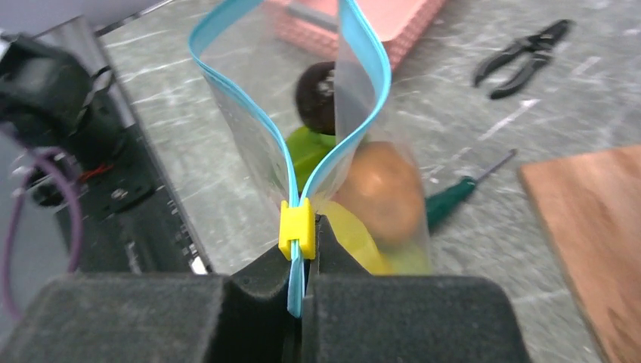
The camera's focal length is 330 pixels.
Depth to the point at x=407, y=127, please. 15.8 in.
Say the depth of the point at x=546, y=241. 12.9 in.
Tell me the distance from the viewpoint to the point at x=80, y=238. 14.5 in.
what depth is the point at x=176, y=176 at 15.8 in.
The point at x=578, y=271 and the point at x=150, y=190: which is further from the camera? The point at x=150, y=190.
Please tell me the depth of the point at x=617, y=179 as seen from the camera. 13.2 in.
